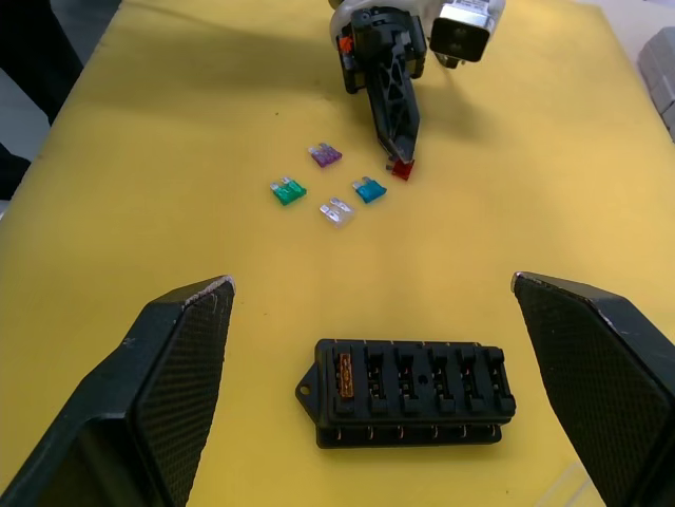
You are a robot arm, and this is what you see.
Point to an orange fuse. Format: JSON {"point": [343, 375]}
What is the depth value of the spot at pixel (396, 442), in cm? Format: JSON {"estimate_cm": 18.7}
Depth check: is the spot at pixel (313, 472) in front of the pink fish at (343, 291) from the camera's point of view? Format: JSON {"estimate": null}
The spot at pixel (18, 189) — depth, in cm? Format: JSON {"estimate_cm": 22.6}
